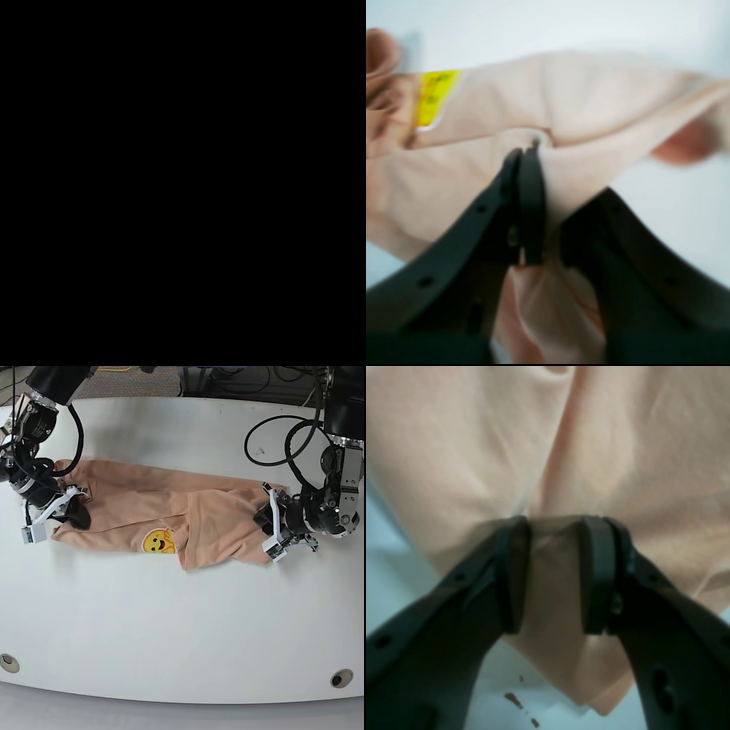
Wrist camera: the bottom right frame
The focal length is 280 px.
Please compute the straight-line distance between the spot at <568, 606> and the t-shirt at <687, 468>.
A) 1.5 inches
B) 0.3 inches
C) 0.7 inches
D) 3.1 inches
D)

Estimate the true distance between the spot at <707, 523> and the spot at <571, 561>.
A) 2.5 inches
B) 4.5 inches
A)

How far from the spot at <712, 685> is the spot at <527, 450>?
A) 7.3 inches
B) 3.8 inches
B)

Estimate the camera's range to the t-shirt at <687, 468>.
A) 1.9 inches
B) 7.3 inches
C) 3.0 inches
D) 4.7 inches
D)

is the spot at <627, 519> further away than 9.8 inches from cam
A) Yes
B) No
B)

